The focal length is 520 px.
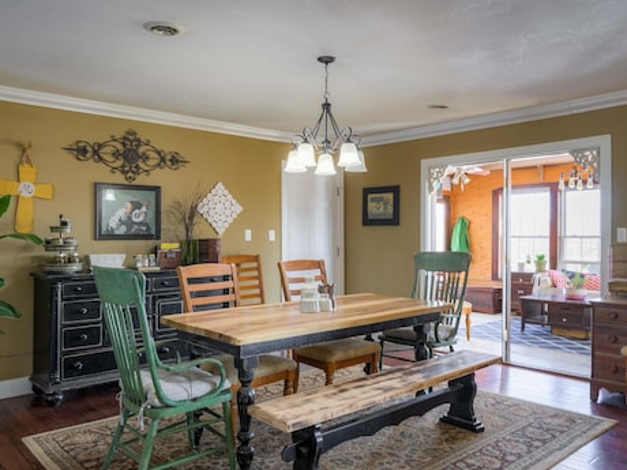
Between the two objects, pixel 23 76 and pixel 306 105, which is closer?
pixel 23 76

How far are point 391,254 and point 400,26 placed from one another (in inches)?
131

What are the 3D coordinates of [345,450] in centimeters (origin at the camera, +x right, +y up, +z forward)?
(18, -120, 287)

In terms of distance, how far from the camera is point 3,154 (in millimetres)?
3937

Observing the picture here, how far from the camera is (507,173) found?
15.9 ft

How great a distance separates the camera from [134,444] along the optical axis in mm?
2939

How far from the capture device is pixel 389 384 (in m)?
2.70

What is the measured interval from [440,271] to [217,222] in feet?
7.56

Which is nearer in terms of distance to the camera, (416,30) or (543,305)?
(416,30)

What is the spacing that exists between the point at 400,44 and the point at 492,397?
257cm

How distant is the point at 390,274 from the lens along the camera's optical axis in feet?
19.0

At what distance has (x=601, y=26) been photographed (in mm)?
2750

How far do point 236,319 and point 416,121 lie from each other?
3.14 m

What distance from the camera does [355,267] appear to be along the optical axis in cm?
616

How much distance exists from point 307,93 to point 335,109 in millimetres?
573

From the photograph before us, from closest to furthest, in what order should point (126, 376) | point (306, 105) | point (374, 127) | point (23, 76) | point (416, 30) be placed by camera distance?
point (126, 376) → point (416, 30) → point (23, 76) → point (306, 105) → point (374, 127)

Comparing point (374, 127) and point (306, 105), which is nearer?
point (306, 105)

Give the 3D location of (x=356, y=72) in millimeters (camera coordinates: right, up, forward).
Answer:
(294, 1105, 3551)

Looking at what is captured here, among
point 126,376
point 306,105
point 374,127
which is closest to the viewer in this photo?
point 126,376

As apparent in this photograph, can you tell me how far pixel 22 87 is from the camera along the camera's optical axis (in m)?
3.91

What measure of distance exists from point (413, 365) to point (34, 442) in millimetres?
2270

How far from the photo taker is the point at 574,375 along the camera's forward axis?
4362 mm

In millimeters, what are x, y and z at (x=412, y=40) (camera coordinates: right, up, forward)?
(563, 1108, 2963)
